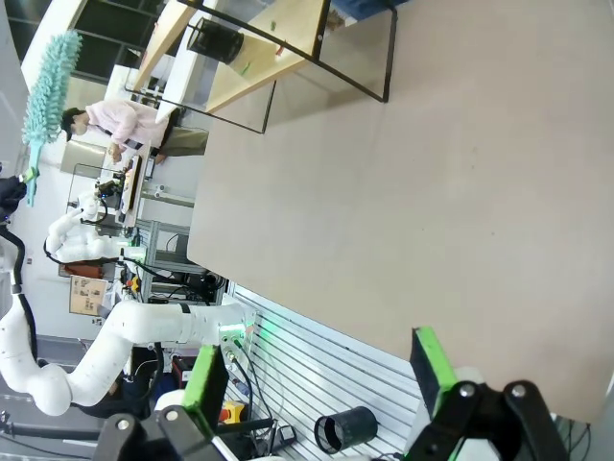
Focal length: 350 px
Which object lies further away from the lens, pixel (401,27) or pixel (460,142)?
pixel (401,27)
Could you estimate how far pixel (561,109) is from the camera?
30.1 centimetres
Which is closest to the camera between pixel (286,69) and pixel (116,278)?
pixel (286,69)
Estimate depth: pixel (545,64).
31.4 centimetres
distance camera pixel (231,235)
89.4 centimetres
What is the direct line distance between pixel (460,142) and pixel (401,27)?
26.4 centimetres
